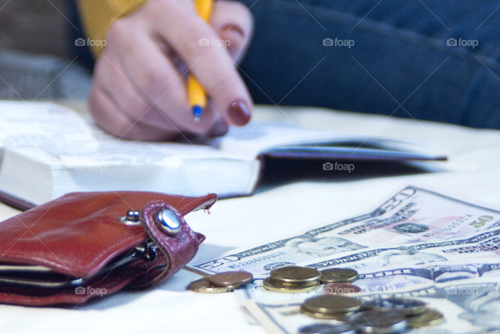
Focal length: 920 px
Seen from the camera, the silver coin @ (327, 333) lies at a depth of 29.0 cm.
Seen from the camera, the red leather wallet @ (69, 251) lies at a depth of 32.5 cm.
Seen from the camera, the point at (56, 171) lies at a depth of 43.2 cm.
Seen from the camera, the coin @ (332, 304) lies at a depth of 31.2 cm.
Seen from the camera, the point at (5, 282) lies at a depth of 33.8 cm.
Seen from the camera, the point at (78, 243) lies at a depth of 33.0 cm.
